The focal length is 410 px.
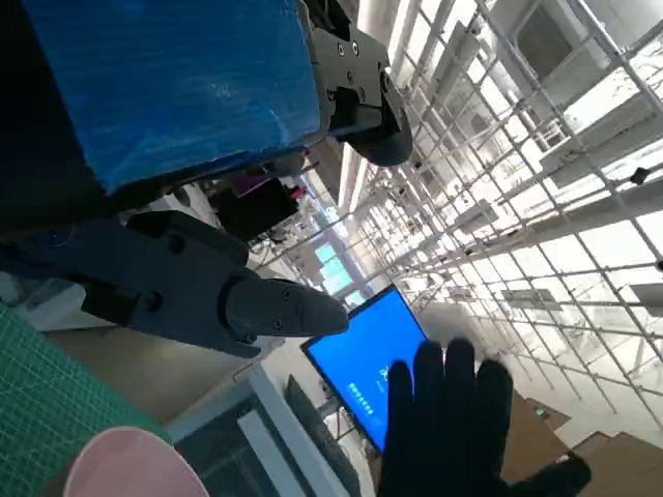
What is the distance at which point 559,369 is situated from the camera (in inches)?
192.21

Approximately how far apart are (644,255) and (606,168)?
2.481 feet

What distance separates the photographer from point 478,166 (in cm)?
444.8

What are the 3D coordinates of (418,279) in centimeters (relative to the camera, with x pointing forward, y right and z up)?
(592.9, 128.0, -40.7)

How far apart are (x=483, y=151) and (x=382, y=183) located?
1.705 meters

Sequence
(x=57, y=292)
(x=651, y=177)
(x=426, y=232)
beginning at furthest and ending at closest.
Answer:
(x=426, y=232) > (x=651, y=177) > (x=57, y=292)

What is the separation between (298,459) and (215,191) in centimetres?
115.8

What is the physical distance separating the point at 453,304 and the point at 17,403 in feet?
20.137

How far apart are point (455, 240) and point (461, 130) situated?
1.788 meters

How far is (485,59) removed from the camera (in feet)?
11.311

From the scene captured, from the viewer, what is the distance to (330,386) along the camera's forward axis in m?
1.095

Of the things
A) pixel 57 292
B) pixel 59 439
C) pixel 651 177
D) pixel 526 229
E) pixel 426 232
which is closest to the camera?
pixel 59 439

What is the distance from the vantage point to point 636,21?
7.243ft

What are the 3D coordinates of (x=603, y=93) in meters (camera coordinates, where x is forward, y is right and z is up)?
(2.654, 1.804, 1.040)

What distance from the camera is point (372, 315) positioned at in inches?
43.96

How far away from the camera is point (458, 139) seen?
449.6 centimetres

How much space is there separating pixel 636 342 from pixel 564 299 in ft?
2.678

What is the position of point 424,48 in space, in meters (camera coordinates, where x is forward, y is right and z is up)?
(4.059, 0.946, 2.043)

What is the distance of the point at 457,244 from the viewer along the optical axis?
572.4 cm

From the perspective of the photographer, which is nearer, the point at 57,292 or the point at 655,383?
the point at 57,292

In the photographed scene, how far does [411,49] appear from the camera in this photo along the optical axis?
429.9 centimetres

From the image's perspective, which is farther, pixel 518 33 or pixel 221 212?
pixel 518 33

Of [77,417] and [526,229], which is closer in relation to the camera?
[77,417]
